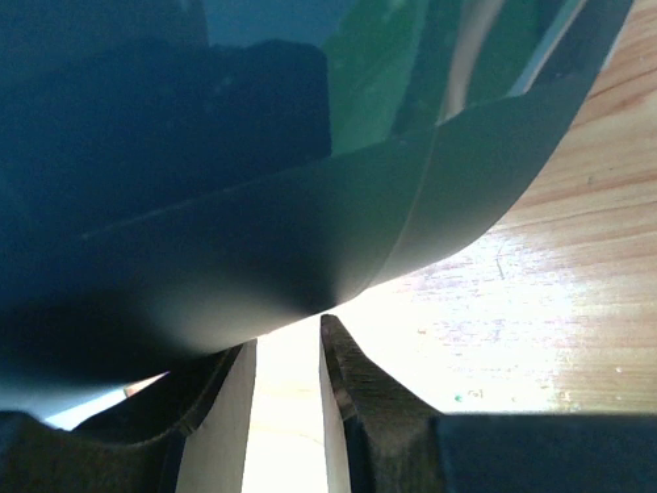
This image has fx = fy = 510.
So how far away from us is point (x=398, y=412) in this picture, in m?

0.079 metres

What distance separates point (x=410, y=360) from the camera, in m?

0.216 metres

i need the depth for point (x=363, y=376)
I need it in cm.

9.6 centimetres

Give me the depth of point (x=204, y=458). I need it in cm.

7.7 centimetres

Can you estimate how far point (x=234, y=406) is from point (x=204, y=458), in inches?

1.2 inches

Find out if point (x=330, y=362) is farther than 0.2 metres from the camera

no

